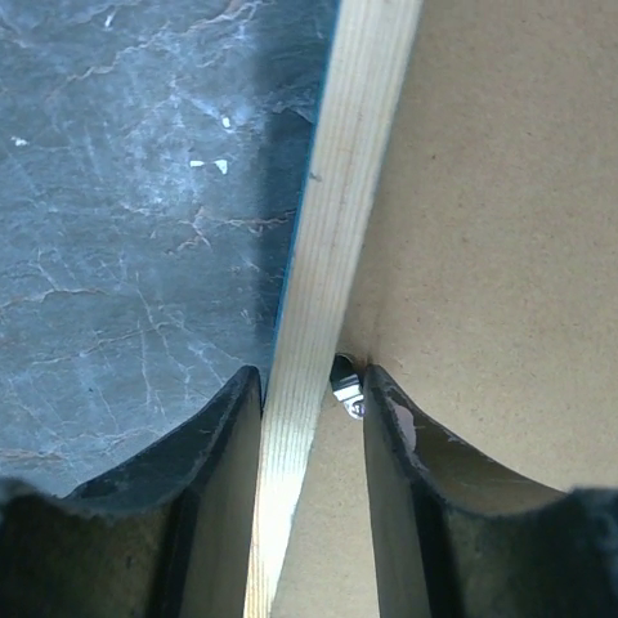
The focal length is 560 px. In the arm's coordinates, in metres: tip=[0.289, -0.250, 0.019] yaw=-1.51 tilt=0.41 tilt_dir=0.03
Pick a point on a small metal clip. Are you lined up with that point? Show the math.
Small metal clip: at (344, 372)
Where the gripper would land: (310, 357)
Offset right in the picture ≈ 0.010 m
Offset up in the picture ≈ -0.005 m
Picture right, in the arm's axes = (cos(yaw), sin(yaw)) = (cos(-1.51), sin(-1.51)) = (0.061, -0.998)
Picture up, in the arm's axes = (-sin(yaw), cos(yaw)) = (0.998, 0.061)
Move = offset right × picture right + offset up × picture up = 0.010 × (0.061, -0.998) + (-0.005) × (0.998, 0.061) = (-0.004, -0.010) m
Target = tip + move = (0.289, -0.250) + (-0.004, -0.010) = (0.285, -0.260) m
Length of the move = √((-0.004)² + (-0.010)²) = 0.011 m
Lined up (within 0.02 m)? 0.011 < 0.02, so yes
